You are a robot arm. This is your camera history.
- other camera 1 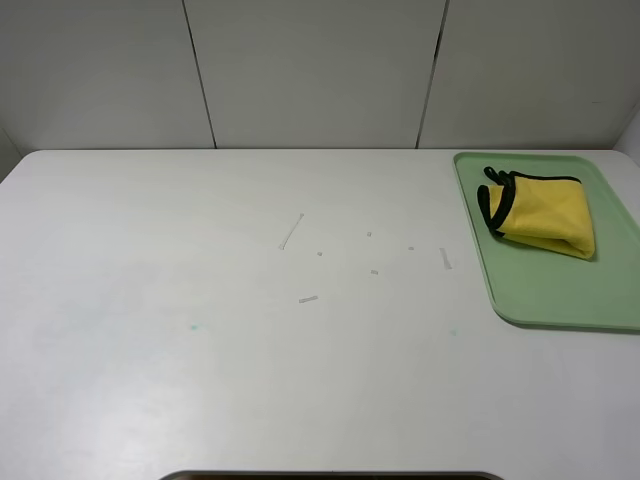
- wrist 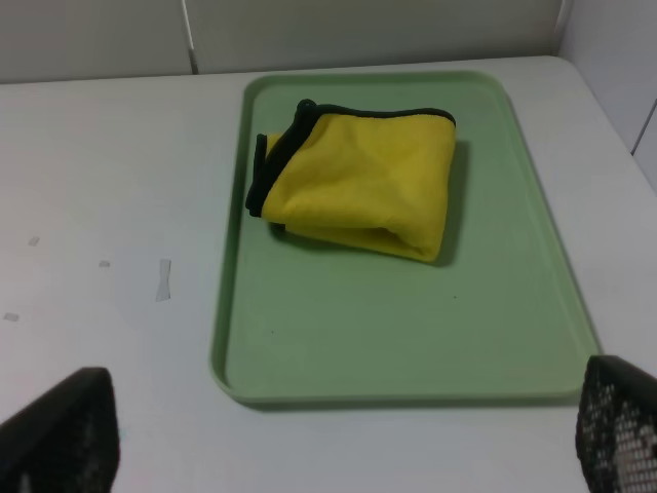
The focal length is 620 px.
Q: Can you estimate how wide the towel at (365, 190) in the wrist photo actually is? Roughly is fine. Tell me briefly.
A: Probably around 163 mm.
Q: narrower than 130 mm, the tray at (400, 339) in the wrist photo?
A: no
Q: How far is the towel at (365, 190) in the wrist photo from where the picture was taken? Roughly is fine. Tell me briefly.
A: I'd say 493 mm.
